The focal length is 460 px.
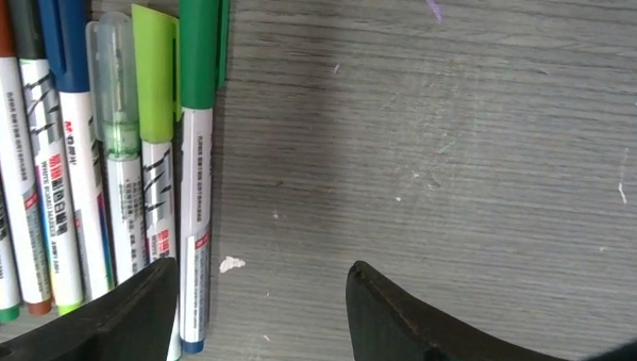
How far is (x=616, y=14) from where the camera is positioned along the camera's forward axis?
15.4 centimetres

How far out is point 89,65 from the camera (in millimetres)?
142

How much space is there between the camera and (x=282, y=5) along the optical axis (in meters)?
0.147

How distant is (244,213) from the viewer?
169 millimetres

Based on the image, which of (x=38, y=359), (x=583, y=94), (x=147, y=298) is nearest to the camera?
(x=38, y=359)

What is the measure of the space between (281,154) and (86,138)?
0.218ft

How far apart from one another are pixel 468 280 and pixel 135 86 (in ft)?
0.462

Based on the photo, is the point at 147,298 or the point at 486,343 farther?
the point at 147,298

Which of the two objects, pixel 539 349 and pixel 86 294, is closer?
pixel 86 294

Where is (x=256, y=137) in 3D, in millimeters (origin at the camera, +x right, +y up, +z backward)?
(-22, 15, -160)

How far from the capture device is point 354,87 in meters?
0.156

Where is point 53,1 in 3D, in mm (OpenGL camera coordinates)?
(-78, 53, -132)

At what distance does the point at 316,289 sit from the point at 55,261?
100 millimetres

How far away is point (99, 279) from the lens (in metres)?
0.163

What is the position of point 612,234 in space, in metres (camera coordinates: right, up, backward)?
(0.107, -0.020, -0.179)

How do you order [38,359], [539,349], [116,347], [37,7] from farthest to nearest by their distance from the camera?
[539,349] > [37,7] > [116,347] > [38,359]

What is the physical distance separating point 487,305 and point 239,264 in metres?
0.099

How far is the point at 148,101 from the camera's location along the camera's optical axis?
14.5cm

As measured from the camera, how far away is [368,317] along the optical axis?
11.4 cm

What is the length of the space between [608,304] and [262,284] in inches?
5.36

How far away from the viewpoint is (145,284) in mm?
111

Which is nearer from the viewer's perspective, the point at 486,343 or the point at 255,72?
the point at 486,343

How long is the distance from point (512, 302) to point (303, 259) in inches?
3.32
